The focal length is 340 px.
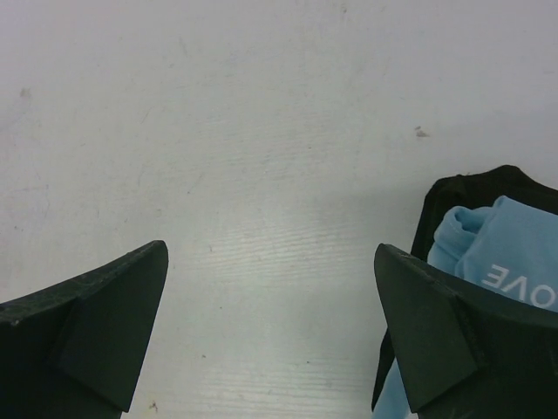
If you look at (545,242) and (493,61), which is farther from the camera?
(493,61)

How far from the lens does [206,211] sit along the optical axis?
1.009 ft

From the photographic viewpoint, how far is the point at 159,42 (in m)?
0.372

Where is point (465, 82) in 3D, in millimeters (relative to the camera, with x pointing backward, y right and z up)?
(-270, 150, 100)

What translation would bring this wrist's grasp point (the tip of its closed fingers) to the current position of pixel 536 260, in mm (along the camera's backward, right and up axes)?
(-23, 135, -8)

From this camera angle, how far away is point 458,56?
0.908 ft

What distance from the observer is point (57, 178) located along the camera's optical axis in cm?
36.6

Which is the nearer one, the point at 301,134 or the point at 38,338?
the point at 38,338

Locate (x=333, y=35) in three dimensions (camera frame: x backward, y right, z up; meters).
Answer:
(-0.314, 0.052, 0.159)

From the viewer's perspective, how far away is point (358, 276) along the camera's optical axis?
0.852ft

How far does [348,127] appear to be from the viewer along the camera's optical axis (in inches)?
11.39

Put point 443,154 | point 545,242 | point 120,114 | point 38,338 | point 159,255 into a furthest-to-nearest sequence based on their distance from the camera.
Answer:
point 120,114 > point 443,154 > point 545,242 > point 159,255 > point 38,338

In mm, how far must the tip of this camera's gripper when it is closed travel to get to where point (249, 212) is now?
149

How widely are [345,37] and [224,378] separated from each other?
0.310 m

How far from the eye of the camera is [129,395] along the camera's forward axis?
0.112 meters

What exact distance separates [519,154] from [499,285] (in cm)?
12.4

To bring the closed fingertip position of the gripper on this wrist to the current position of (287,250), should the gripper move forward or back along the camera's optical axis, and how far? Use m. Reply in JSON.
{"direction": "forward", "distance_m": 0.130}

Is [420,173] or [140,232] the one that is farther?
[140,232]

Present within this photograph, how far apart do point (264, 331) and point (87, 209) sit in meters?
0.219

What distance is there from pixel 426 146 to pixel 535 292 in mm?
134

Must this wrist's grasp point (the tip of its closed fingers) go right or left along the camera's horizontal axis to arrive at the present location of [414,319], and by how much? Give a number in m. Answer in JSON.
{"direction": "right", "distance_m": 0.046}

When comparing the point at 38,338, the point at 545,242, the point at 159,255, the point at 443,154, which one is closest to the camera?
the point at 38,338

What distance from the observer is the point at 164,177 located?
329 mm

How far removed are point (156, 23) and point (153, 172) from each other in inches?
7.03

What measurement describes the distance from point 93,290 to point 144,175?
0.867ft

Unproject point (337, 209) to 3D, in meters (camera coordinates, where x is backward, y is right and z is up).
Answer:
(-0.276, 0.049, -0.001)

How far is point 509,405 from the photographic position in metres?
0.069
